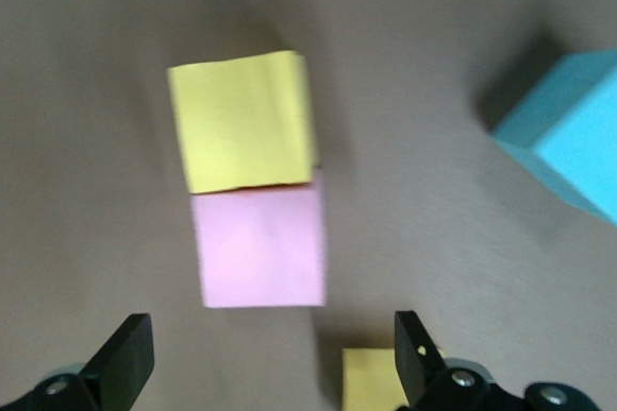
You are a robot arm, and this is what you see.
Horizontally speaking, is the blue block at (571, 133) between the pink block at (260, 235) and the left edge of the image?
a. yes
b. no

b

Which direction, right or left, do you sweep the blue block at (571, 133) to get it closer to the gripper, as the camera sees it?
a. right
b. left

b

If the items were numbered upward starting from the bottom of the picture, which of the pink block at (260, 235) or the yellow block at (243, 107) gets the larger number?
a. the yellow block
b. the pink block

a

